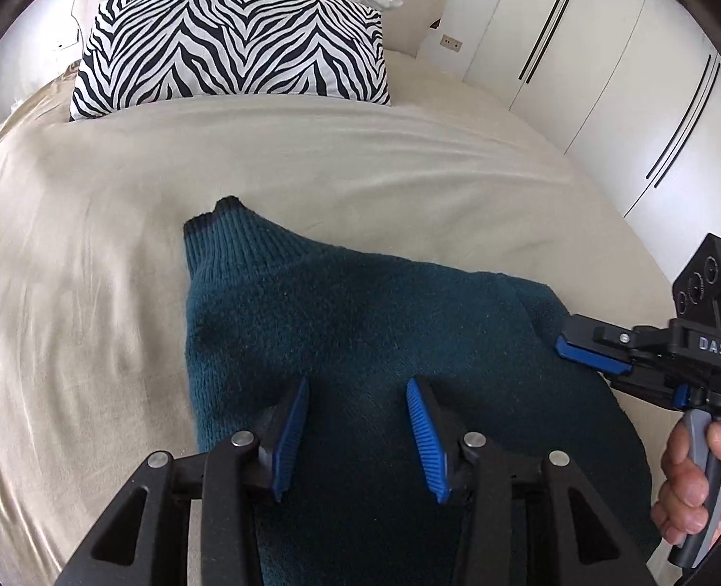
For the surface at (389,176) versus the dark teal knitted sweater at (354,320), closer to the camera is the dark teal knitted sweater at (354,320).
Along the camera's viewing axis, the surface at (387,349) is 13.6cm out.
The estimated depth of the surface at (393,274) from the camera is 16.4cm.
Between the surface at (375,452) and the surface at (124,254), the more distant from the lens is the surface at (124,254).
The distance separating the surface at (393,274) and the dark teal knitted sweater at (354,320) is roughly 3.9cm.
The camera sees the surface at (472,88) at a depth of 96.0cm.
